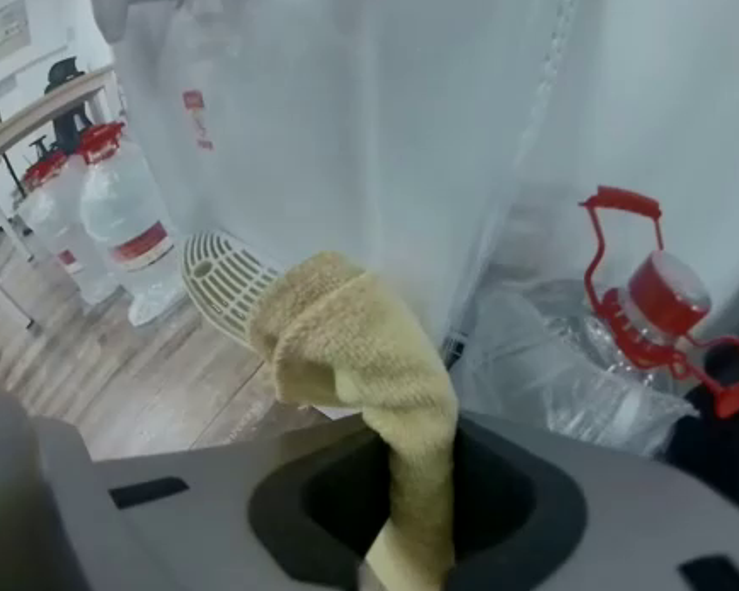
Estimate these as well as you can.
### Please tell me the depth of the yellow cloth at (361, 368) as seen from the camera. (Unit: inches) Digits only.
3.2

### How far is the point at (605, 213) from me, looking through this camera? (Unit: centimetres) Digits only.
21.4

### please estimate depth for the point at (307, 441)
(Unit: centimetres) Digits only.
7.7

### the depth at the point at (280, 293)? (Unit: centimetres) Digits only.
9.2

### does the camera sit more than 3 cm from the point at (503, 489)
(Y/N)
Y.

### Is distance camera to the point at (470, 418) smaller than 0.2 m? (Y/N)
Y.

